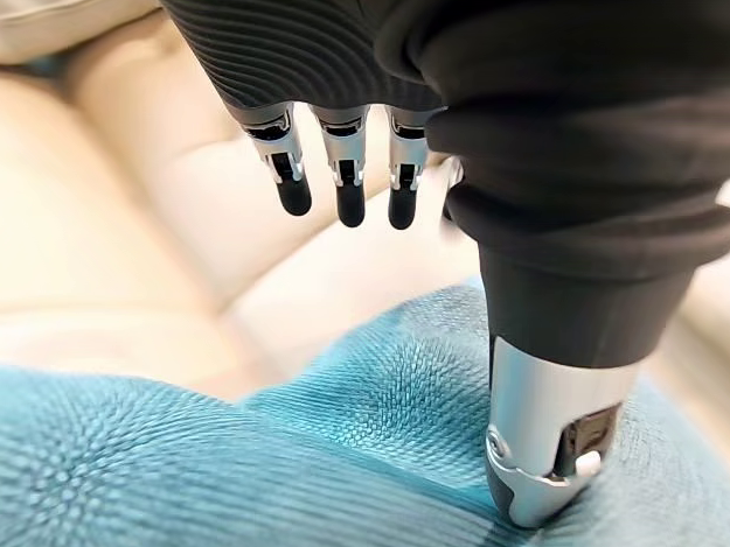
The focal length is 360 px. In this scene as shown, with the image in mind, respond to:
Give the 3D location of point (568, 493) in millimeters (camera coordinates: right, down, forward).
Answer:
(47, 51, 80)

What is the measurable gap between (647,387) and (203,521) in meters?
0.176

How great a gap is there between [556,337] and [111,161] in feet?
2.036

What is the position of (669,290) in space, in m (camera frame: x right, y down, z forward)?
(0.044, 0.003, 0.052)

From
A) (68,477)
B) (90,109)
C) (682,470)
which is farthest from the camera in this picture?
(90,109)

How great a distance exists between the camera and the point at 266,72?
9.3 cm

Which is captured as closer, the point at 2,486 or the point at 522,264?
the point at 522,264

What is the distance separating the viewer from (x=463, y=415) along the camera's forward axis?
112 mm

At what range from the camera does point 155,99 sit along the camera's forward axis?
0.545m

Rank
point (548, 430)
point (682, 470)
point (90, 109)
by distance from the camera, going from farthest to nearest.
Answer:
1. point (90, 109)
2. point (682, 470)
3. point (548, 430)

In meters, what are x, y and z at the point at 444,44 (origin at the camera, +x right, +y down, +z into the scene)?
(0.011, -0.031, 0.052)

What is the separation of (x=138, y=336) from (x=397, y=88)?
0.359 meters

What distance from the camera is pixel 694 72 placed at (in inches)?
1.56

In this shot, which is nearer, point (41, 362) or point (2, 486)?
point (2, 486)

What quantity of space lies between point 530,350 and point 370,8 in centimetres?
6.2

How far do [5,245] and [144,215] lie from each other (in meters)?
0.181

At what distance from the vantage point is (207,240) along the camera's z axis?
0.469 metres

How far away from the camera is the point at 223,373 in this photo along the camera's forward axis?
1.304 feet

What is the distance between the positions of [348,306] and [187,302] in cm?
19.4

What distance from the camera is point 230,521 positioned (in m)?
0.091

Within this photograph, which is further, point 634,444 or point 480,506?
point 634,444

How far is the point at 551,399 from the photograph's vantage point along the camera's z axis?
0.218ft

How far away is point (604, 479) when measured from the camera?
0.107 meters
